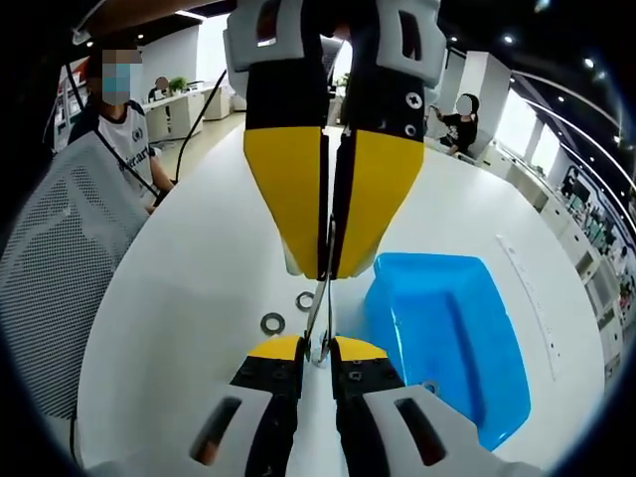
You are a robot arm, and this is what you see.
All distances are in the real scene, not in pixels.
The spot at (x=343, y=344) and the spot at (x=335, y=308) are 0.08 m apart.
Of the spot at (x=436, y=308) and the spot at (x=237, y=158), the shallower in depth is the spot at (x=436, y=308).
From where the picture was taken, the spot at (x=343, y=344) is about 0.09 m away.
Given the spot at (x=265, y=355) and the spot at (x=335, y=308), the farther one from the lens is the spot at (x=335, y=308).
